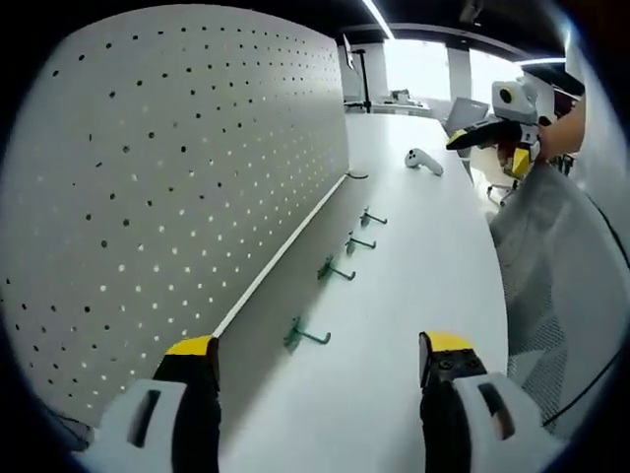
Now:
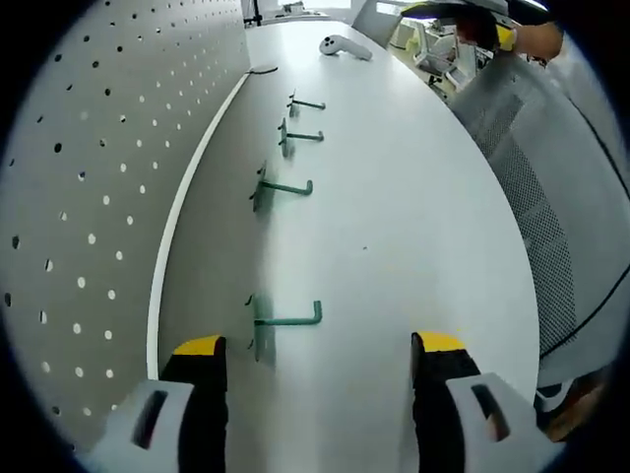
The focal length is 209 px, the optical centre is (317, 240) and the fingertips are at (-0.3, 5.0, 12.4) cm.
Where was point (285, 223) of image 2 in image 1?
[332, 291]
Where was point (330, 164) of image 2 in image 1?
[377, 264]
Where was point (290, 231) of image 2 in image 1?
[333, 296]
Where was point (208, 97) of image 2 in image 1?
[302, 189]
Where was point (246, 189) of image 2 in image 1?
[317, 266]
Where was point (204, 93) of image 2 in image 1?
[299, 184]
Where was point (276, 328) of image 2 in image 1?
[302, 337]
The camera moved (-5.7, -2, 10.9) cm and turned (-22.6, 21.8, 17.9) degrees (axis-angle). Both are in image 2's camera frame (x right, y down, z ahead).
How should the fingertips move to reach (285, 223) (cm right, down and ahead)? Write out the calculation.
In image 1: (332, 291)
Lens distortion: small
Corrected for the turn = (332, 291) rotated by (22.6, -21.8, -17.9) degrees = (253, 214)
Disparity in x = 253 − 285 = -32 px
Pixels from centre = 253 − 317 = -64 px
Depth = (focal length × move right − pixels from centre × move ahead) / disparity = (209 × (-5.7) − (-64) × 10.9) / (-32) = (-1191.3 − (-697.6)) / (-32) = -493.7 / (-32) = 15.4 cm
Right of the camera = (x − centre x) × depth / focal length = (285 − 317) × 15.4 / 209 = -2.4 cm
Down from the camera = (y − centre y) × depth / focal length = (223 − 240) × 15.4 / 209 = -1.3 cm
Offset = (right, down, depth) − fingertips = (-2.4, -1.3, 15.4) − (-0.3, 5.0, 12.4) = (-2.1, -6.3, 3.0) cm
Between the fingers? no
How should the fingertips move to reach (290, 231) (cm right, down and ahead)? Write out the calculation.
In image 1: (333, 296)
Lens distortion: small
Corrected for the turn = (333, 296) rotated by (22.6, -21.8, -17.9) degrees = (256, 218)
Disparity in x = 256 − 290 = -34 px
Pixels from centre = 256 − 317 = -61 px
Depth = (focal length × move right − pixels from centre × move ahead) / disparity = (209 × (-5.7) − (-61) × 10.9) / (-34) = (-1191.3 − (-664.9)) / (-34) = -526.4 / (-34) = 15.5 cm
Right of the camera = (x − centre x) × depth / focal length = (290 − 317) × 15.5 / 209 = -2.0 cm
Down from the camera = (y − centre y) × depth / focal length = (231 − 240) × 15.5 / 209 = -0.7 cm
Offset = (right, down, depth) − fingertips = (-2.0, -0.7, 15.5) − (-0.3, 5.0, 12.4) = (-1.7, -5.7, 3.1) cm
Between the fingers? no
